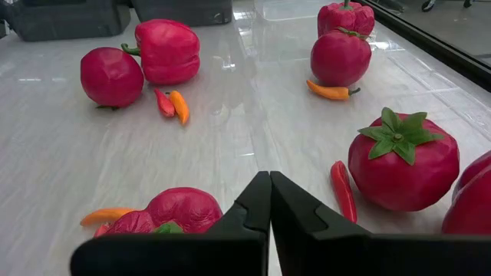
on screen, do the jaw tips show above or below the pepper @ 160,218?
Above.
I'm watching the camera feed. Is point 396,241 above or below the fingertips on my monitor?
Below.
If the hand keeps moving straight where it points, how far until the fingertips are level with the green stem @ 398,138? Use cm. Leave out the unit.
5.2
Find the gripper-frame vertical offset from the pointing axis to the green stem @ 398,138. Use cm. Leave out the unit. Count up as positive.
+0.1
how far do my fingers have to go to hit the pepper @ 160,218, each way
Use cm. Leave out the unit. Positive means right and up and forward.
-4.9, -1.7, -0.4
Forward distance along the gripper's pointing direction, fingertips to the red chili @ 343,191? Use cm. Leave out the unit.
7.0
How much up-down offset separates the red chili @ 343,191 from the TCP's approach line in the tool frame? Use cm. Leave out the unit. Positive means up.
-5.0
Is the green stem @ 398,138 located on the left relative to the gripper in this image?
No.
